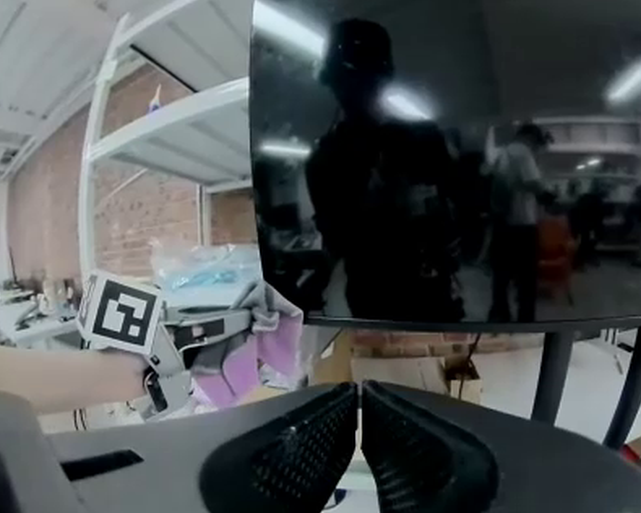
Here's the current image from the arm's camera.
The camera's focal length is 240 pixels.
**Question:** Find the distance between the point at (487, 236) and the point at (544, 228). (in millimeters) Roughly is fine. Return JSON.
**Answer:** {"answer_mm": 66}

**Question:** How far off is the point at (164, 396) from whoever took this picture? (in millimeters) Roughly is fine. Return JSON.
**Answer:** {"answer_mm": 229}

**Question:** From this vantage point, how far off is the TV at pixel (518, 104)? (in millimeters) Roughly is fine. Return JSON.
**Answer:** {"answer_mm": 191}

